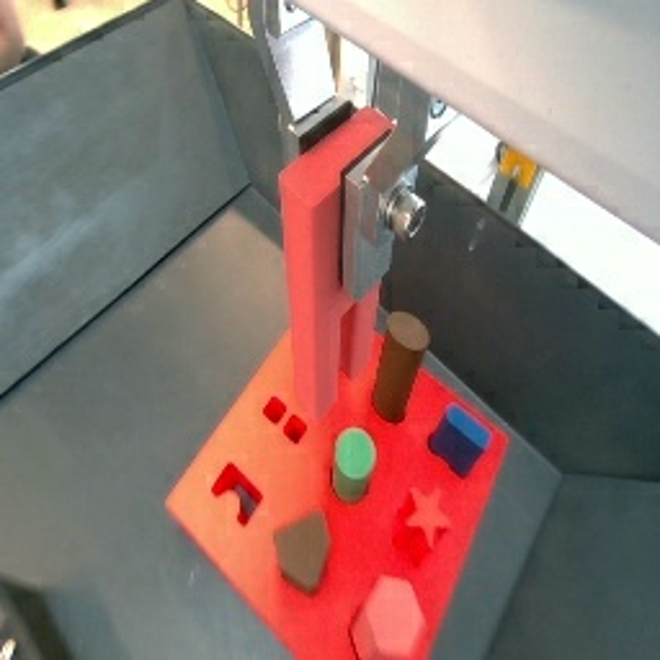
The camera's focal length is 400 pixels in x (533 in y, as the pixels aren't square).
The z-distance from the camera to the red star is 30.6 cm.
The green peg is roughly 3.3 cm across.
